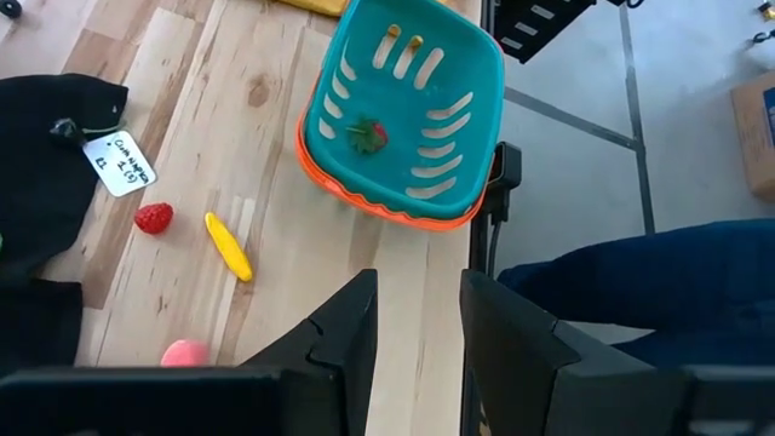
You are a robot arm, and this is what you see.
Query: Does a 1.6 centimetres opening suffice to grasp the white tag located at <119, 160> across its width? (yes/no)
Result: No
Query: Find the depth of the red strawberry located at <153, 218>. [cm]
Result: That's 30.7 centimetres.
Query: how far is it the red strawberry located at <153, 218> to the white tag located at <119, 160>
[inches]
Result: Around 2.5 inches, point to point.
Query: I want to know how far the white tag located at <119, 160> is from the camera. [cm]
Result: The depth is 32.2 centimetres.
